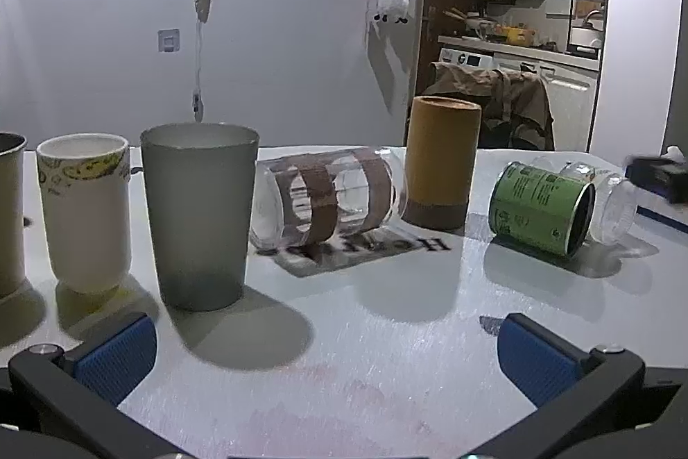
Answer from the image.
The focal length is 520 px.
Which wording, farther from or closer to, turns 'the tan cylinder cup at (x=442, y=162) is ___ the lens than the grey tumbler' into an incorrect statement?
Options: farther from | closer to
=> closer to
If the grey tumbler were in the middle of the frame, which direction, left or right, would the camera turn to put the white cup at (x=85, y=211) there instead?
Options: left | right
=> left
Would the green cup at (x=539, y=209) appear on the left or right if this photo were shown mirrored?
Options: left | right
=> left
If this camera image were flipped horizontally twice, which side of the white cup at (x=85, y=211) would the grey tumbler be on: right or left?
Options: right | left
=> right
Pushed sideways the short way to the frame's border, which border does the green cup at (x=539, y=209) hit, right or left?
Options: left | right
=> right
